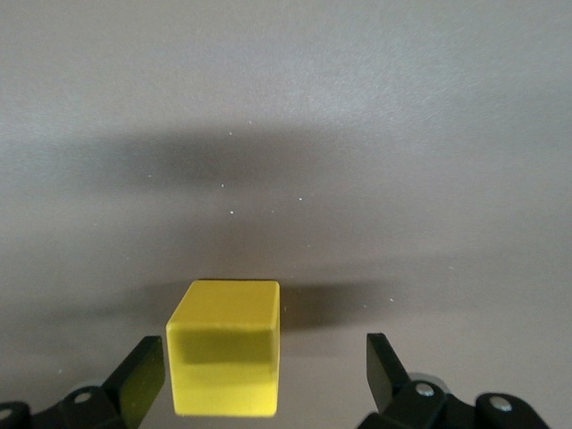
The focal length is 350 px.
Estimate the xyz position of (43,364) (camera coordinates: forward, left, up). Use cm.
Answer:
(22.1, 15.8, -9.6)

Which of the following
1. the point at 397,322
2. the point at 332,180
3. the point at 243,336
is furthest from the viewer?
the point at 397,322

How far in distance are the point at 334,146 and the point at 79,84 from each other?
0.139m

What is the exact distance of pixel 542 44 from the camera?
0.574ft

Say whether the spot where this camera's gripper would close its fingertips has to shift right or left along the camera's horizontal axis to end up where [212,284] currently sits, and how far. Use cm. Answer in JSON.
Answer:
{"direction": "left", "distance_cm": 3.4}

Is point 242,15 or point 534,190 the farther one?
point 534,190

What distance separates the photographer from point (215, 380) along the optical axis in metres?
0.170

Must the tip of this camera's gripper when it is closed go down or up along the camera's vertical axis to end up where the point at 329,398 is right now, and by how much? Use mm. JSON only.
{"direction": "down", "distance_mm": 60}

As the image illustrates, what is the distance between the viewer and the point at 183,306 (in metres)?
0.181

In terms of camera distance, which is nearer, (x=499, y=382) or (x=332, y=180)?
(x=332, y=180)

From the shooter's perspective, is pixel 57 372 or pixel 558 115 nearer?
pixel 558 115

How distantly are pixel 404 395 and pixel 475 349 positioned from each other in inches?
5.67

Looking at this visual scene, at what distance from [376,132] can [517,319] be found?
0.146m

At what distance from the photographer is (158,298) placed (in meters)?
0.211

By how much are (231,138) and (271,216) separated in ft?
0.160

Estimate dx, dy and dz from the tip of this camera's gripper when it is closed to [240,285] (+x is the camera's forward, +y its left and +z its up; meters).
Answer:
(0.039, 0.017, 0.019)

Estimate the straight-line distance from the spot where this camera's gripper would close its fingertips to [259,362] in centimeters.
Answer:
1.3

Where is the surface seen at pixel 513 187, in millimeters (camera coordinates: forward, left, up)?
(192, -126, 16)

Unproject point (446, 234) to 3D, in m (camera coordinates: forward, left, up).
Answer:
(0.199, -0.091, -0.011)

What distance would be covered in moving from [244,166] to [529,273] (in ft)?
0.588

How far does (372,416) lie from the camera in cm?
8.7

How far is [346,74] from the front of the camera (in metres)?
0.179

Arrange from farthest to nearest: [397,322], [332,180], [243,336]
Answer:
[397,322], [332,180], [243,336]

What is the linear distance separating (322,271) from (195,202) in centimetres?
8.4

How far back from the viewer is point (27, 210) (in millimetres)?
197

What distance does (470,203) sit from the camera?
195 mm

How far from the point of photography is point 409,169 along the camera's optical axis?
19.0 centimetres
